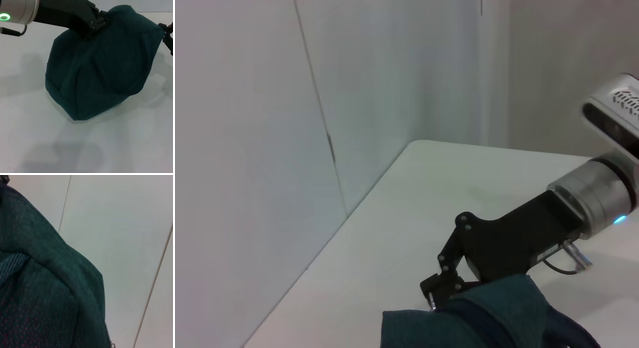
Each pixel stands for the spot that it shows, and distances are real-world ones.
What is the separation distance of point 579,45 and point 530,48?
150mm

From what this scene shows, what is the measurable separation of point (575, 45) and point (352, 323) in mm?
1256

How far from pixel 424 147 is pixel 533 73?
85.3 cm

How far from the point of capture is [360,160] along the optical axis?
2.282 ft

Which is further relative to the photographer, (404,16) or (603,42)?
(603,42)

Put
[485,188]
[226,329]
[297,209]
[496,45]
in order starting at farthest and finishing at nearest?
1. [496,45]
2. [485,188]
3. [297,209]
4. [226,329]

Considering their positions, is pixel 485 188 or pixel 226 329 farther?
pixel 485 188

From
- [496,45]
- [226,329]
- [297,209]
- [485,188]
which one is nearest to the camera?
[226,329]

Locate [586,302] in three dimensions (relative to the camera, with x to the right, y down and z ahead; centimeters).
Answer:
(20.9, 14.3, 50.8)

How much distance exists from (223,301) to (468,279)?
28.4 cm

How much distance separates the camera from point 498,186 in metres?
0.714

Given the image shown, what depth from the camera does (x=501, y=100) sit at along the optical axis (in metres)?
1.508

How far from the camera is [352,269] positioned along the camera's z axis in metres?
0.591

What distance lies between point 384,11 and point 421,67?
0.185 m

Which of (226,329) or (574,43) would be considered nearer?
(226,329)

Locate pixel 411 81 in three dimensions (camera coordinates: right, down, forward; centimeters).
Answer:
(1.6, -17.7, 82.6)

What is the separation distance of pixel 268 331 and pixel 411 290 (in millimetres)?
175

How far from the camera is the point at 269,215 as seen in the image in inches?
20.37

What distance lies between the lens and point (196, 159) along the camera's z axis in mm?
415

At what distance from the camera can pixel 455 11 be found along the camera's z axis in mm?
984

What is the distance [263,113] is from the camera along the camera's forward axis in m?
0.485

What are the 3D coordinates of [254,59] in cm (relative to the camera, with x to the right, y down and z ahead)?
(-15.4, -12.1, 46.3)

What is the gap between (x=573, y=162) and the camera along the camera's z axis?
75.5 centimetres
